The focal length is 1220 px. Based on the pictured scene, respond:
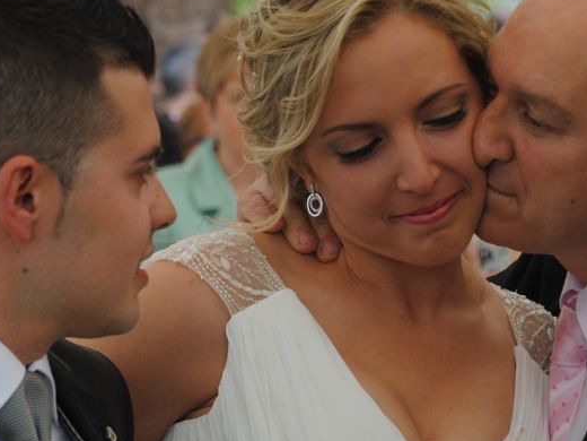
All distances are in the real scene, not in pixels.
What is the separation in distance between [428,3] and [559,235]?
0.66m

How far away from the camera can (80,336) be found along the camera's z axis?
2355 millimetres

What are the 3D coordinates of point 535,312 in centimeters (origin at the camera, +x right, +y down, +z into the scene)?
(69, 26, 353)

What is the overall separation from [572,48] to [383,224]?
0.62 metres

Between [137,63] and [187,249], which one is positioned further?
[187,249]

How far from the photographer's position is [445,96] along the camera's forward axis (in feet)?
9.86

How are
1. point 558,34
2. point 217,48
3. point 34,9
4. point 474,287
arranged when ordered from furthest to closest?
point 217,48 → point 474,287 → point 558,34 → point 34,9

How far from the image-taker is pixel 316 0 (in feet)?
9.93

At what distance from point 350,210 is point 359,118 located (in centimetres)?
26

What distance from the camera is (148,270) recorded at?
123 inches

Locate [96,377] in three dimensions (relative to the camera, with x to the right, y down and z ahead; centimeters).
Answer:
(-43, 34, 266)

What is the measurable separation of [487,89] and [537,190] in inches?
12.3

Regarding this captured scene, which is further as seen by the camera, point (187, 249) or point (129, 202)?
point (187, 249)

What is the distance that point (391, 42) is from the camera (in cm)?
296

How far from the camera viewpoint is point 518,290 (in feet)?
12.5

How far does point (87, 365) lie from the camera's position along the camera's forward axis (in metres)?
2.66

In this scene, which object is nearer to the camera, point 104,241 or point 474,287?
point 104,241

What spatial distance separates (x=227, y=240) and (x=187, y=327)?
304 mm

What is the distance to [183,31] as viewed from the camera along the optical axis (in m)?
10.9

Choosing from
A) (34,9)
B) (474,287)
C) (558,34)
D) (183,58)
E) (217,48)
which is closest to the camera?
(34,9)

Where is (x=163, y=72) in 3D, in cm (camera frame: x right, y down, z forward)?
(-100, -113, 927)

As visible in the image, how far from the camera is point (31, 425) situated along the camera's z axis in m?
2.18

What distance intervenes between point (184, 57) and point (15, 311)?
7.00 m
